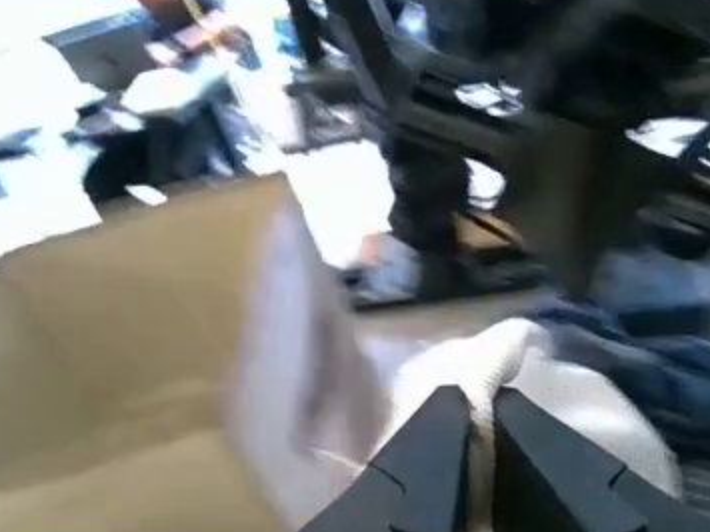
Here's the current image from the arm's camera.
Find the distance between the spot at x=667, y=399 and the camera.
316 mm

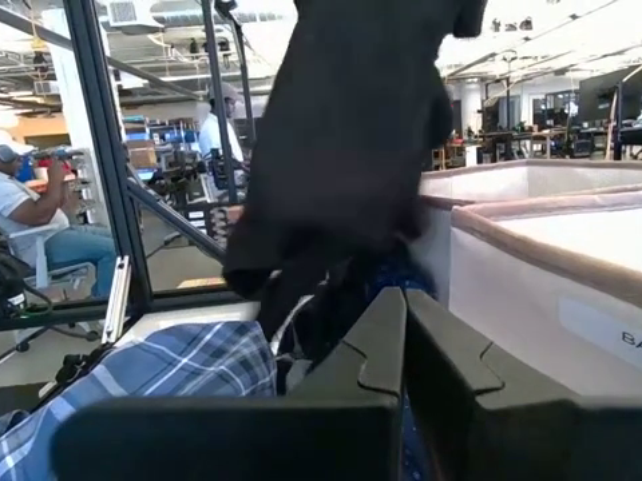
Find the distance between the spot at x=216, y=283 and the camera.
890 mm

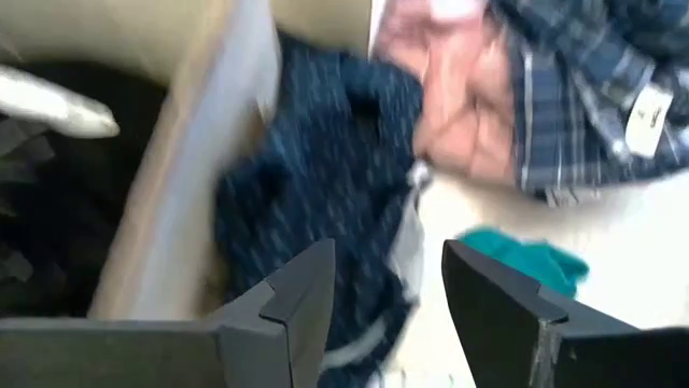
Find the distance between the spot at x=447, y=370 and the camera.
304 mm

